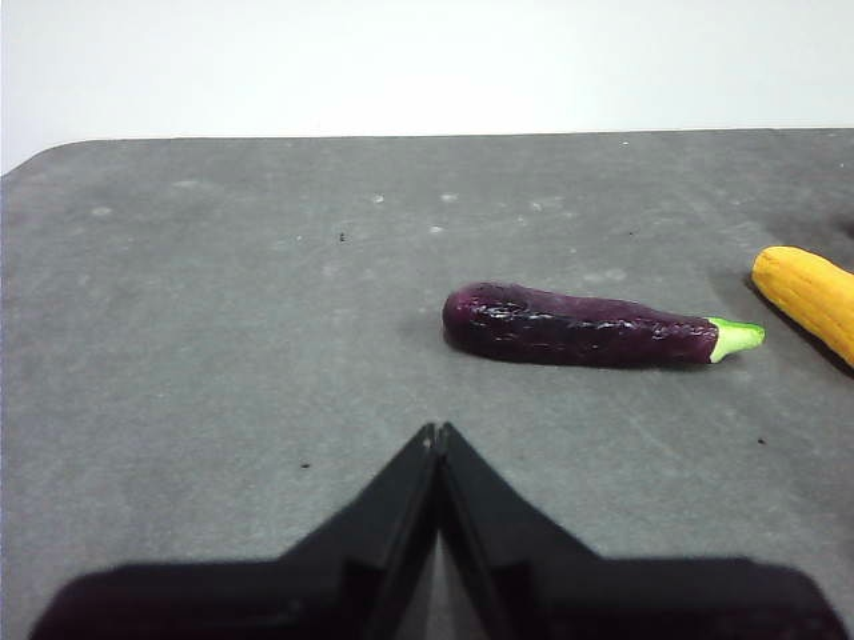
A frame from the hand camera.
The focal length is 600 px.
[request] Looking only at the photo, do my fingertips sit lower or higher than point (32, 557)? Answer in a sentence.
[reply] The fingertips are higher in the photo.
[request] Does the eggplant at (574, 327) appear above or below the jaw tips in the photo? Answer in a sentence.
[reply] In the photo, the eggplant at (574, 327) is above the jaw tips.
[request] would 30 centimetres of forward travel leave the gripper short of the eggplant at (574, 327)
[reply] No.
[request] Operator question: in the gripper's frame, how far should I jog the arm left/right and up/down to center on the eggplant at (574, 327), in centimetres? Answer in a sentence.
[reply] To line the gripper up with the eggplant at (574, 327) in its own frame, it should move 7.6 centimetres right and 4.9 centimetres down.
